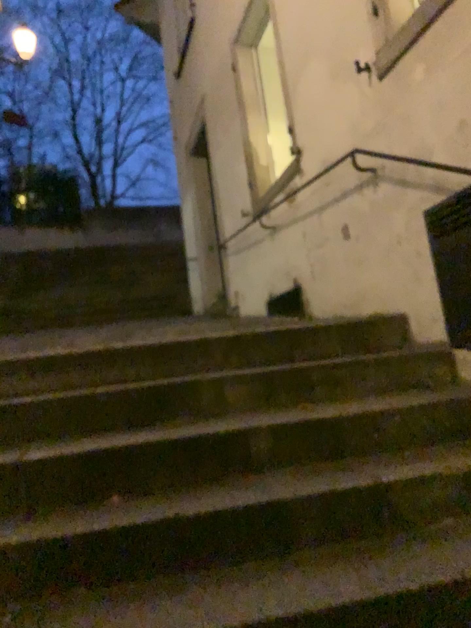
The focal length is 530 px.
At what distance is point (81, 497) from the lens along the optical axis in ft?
5.41

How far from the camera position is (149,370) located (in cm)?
225

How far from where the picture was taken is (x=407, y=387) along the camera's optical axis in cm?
215

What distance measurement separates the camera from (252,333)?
2.51 meters

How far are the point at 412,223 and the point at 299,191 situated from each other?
1.37m

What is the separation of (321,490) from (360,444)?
1.06 feet

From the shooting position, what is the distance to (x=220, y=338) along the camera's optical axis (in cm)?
250

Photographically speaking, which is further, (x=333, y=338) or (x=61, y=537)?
(x=333, y=338)

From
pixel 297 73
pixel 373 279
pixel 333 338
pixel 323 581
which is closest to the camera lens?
pixel 323 581

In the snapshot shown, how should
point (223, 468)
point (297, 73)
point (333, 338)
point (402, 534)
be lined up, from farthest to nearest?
point (297, 73), point (333, 338), point (223, 468), point (402, 534)

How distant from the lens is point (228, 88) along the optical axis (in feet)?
16.4

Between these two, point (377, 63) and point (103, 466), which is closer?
point (103, 466)

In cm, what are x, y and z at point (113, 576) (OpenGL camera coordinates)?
(-31, -69, -136)

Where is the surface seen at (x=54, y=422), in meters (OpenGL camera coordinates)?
(-0.67, -0.42, -1.96)

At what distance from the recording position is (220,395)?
6.78ft

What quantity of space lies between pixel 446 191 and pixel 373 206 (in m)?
0.61

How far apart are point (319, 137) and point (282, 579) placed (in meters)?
2.64

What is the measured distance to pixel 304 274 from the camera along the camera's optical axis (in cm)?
368

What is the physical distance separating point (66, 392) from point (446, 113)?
6.15ft

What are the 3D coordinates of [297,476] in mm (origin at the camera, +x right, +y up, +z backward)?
(198, -534, -1676)

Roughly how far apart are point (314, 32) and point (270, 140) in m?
1.66

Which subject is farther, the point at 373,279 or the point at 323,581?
the point at 373,279

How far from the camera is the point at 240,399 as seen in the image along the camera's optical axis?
2.04 m
